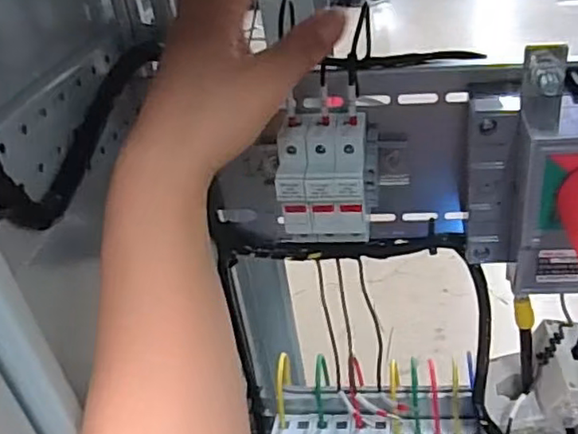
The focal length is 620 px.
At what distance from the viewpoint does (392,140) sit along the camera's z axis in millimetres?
416

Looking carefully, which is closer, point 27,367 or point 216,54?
point 27,367

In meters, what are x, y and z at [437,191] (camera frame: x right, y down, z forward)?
(0.108, -0.019, 0.440)

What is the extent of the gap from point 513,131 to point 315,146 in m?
0.119

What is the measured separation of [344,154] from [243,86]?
90 millimetres

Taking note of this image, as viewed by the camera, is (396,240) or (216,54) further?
(396,240)

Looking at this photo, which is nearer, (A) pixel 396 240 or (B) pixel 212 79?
(B) pixel 212 79

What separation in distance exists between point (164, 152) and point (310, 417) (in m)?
0.359

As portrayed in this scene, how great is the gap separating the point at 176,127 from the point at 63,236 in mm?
89

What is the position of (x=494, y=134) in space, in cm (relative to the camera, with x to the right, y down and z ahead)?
(12.3, -5.0, 36.0)

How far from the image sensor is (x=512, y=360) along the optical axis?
495 mm

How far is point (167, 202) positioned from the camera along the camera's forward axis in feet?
0.984

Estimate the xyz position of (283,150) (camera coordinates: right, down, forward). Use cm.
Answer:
(-0.2, -4.0, 38.9)

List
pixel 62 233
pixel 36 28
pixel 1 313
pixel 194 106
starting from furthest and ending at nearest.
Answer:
pixel 36 28 → pixel 62 233 → pixel 194 106 → pixel 1 313

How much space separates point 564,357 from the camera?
1.431 feet

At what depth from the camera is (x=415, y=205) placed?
0.449 m

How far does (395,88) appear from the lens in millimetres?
405

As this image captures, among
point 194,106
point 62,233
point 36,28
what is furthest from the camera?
point 36,28

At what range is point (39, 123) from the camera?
0.329 m

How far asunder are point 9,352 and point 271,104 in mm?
166

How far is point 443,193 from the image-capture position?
439 millimetres

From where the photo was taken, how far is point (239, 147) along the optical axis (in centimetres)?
32.0

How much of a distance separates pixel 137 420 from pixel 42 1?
0.273 metres
